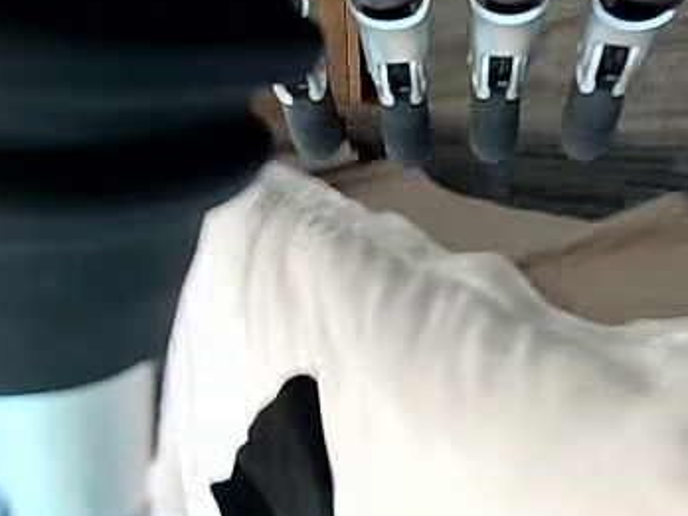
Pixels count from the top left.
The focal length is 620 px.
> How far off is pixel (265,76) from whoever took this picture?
about 73mm
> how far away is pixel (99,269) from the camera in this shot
about 86mm
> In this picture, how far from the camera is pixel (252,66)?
about 71mm
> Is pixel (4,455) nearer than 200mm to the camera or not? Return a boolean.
true
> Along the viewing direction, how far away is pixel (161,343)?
about 105mm
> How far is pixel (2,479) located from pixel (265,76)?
about 87mm
